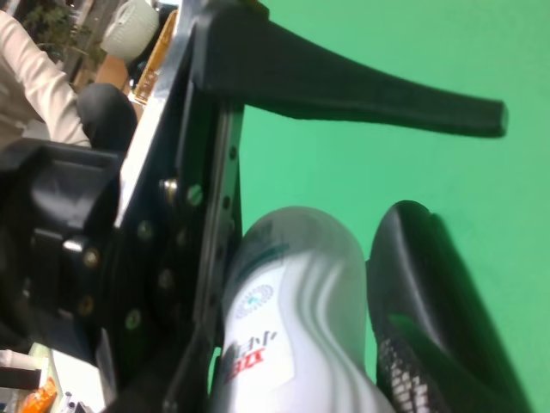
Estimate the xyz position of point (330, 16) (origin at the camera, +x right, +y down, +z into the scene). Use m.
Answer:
(0.056, -0.197, 0.546)

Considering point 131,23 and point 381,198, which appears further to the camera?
point 131,23

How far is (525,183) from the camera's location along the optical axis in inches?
12.88

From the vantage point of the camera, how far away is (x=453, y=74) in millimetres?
401

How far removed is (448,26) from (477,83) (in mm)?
69

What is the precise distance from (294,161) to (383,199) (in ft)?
0.405

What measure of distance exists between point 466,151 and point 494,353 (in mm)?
137

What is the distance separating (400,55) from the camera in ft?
1.481

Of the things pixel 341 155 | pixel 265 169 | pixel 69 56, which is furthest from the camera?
pixel 69 56

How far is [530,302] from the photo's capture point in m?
0.301

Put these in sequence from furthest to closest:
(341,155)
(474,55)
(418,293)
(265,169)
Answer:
1. (265,169)
2. (341,155)
3. (474,55)
4. (418,293)

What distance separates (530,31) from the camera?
0.363 meters

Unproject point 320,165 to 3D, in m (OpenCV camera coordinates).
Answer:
(0.041, -0.038, 0.478)

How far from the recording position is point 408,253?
0.351 m

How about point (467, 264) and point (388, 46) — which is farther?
point (388, 46)

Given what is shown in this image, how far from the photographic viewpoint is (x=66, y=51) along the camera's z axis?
7.202ft

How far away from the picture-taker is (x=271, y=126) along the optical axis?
55.6 cm

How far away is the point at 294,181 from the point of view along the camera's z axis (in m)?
0.497

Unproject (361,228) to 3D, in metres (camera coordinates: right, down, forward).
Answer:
(0.068, 0.017, 0.418)

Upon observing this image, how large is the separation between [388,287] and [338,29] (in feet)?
0.950

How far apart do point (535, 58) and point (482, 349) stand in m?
0.195

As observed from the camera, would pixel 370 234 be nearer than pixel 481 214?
No

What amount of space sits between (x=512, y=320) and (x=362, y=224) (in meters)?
0.142
